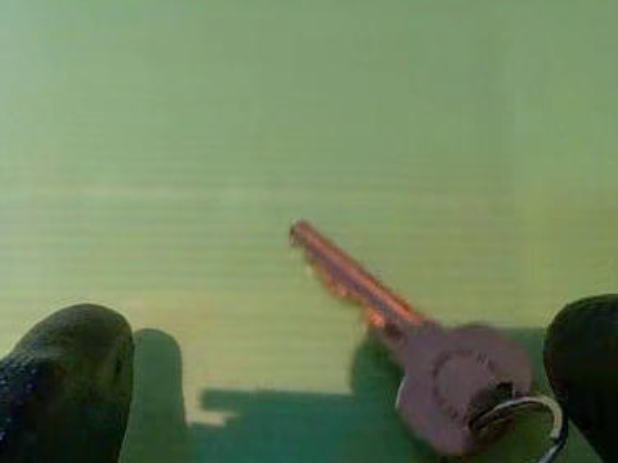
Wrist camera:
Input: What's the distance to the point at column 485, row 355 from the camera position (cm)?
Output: 10
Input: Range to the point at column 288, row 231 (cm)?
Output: 13
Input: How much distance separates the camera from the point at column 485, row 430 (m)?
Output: 0.10
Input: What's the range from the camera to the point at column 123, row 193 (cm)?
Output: 13
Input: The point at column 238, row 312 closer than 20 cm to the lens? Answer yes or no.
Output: Yes.
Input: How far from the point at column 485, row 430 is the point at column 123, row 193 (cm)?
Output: 8
